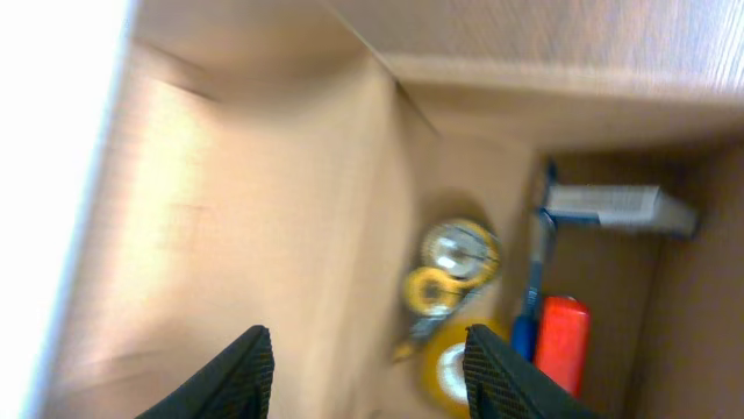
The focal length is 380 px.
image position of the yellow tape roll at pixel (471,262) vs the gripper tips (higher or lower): Higher.
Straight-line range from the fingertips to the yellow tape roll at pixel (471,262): 5.7 inches.
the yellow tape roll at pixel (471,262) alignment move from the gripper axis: 2.4 inches to the right / 2.2 inches down.
